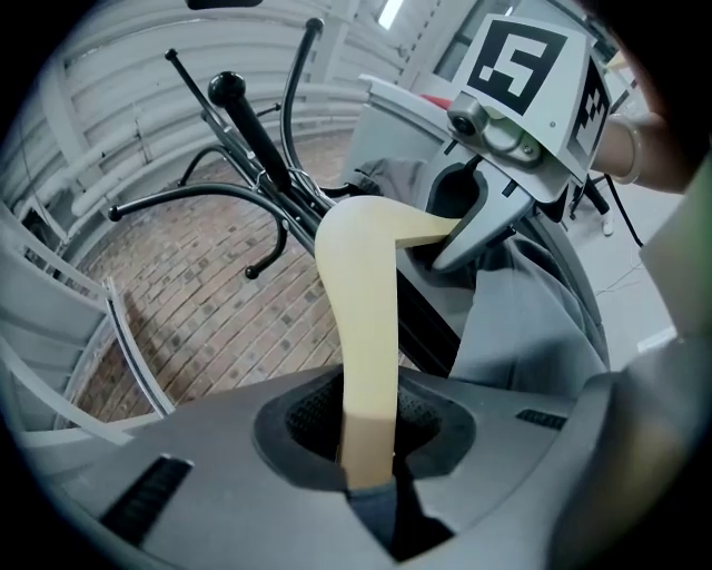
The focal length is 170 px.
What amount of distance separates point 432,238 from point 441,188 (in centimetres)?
5.7

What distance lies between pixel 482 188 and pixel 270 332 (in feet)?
2.046

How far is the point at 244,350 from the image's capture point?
0.470m

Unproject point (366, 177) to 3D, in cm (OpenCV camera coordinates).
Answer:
(1.2, -14.0, 19.9)

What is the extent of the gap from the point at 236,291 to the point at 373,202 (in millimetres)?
627

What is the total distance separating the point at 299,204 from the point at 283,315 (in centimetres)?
49.9

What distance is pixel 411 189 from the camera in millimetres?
178

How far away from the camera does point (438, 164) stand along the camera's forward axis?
0.119 metres

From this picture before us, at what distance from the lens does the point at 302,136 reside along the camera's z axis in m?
1.169

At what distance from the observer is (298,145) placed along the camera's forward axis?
3.549ft

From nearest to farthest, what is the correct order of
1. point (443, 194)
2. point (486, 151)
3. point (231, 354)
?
point (486, 151) < point (443, 194) < point (231, 354)

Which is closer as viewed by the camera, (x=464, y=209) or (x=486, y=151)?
(x=486, y=151)

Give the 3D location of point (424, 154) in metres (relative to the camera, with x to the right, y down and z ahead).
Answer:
(0.132, -0.255, 0.270)

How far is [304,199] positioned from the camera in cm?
15.4

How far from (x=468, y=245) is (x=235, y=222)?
871 millimetres

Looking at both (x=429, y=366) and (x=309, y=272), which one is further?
(x=309, y=272)

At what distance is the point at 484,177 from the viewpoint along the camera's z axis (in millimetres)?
86

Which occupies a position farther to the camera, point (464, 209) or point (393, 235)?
point (464, 209)

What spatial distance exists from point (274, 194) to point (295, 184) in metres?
0.024

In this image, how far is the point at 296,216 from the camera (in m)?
0.150

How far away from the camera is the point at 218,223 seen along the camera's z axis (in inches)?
24.10

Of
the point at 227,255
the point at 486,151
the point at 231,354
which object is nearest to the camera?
the point at 486,151

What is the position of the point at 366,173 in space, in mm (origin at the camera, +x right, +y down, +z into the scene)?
(12, -154, 209)
